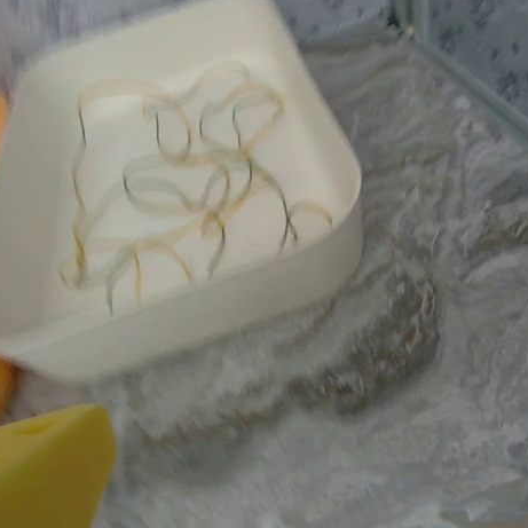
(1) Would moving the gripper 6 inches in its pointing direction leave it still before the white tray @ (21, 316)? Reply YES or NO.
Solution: YES
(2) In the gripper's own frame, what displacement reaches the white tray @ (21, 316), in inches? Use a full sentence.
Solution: The TCP reaches the white tray @ (21, 316) after a tool-frame translation of 8.2 inches left, 3.8 inches down and 7.3 inches forward.
